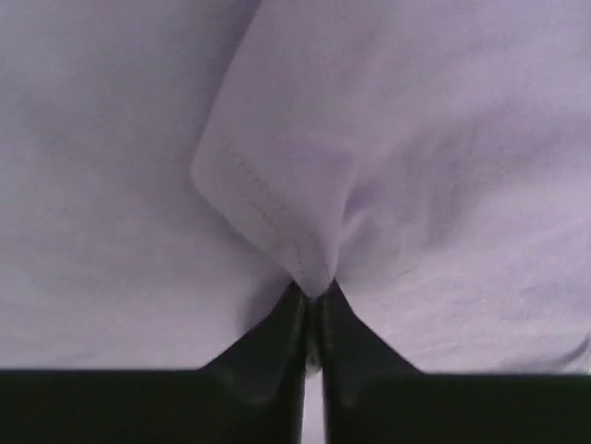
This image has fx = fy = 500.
Camera distance of the spot at pixel 93,293? I need it in inches. Roughly is fine. Number only. Answer: 6
How far is the spot at pixel 90,199 from where the picture was taken? I need it in inches. Roughly is fine. Number only. Answer: 5
Guess how far the spot at pixel 120,339 is from the lens. I need it in inches. Roughly is fine. Number only. Answer: 6
